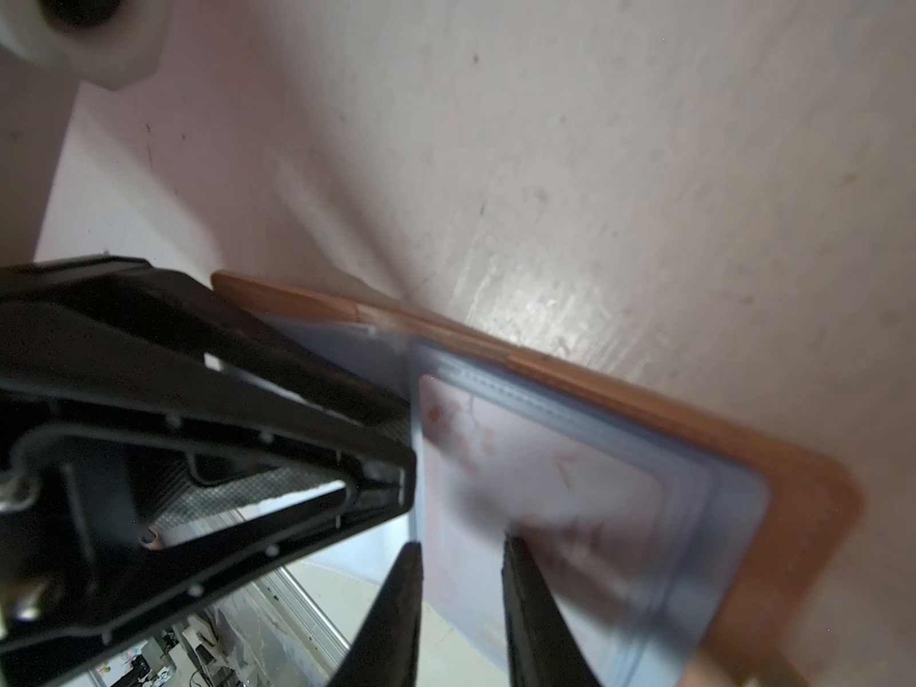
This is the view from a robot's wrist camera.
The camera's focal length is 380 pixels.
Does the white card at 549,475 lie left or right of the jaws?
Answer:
Hmm, right.
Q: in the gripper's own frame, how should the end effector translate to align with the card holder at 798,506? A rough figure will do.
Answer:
Move 0.05 metres to the right and 0.04 metres up.
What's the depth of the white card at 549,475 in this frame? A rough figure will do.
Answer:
The white card at 549,475 sits about 0.09 metres away.
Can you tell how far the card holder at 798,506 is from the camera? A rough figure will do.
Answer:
I'd estimate 0.06 metres.
